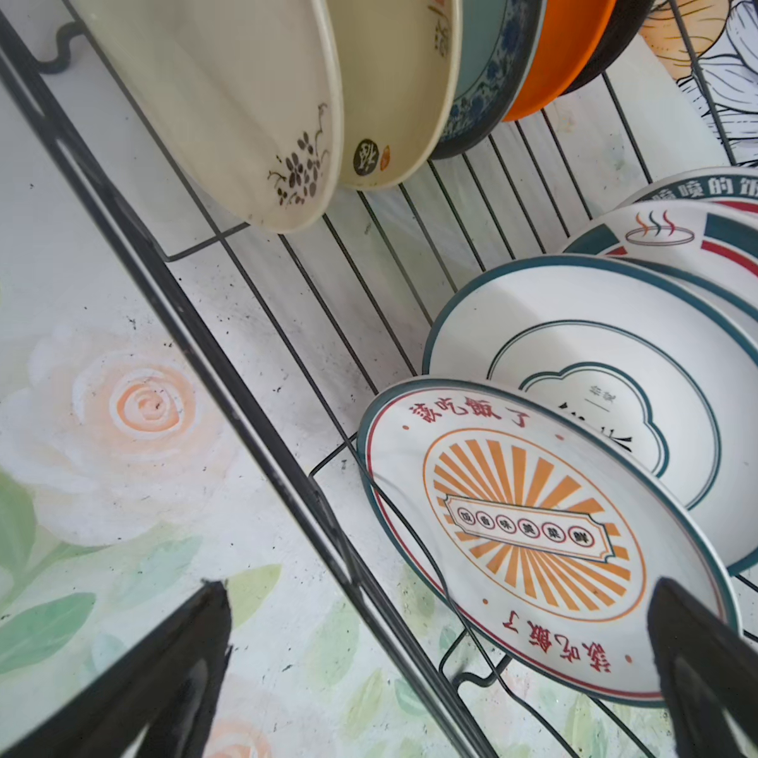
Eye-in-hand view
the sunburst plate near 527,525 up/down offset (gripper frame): down 60 millimetres
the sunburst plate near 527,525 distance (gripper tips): 110 millimetres
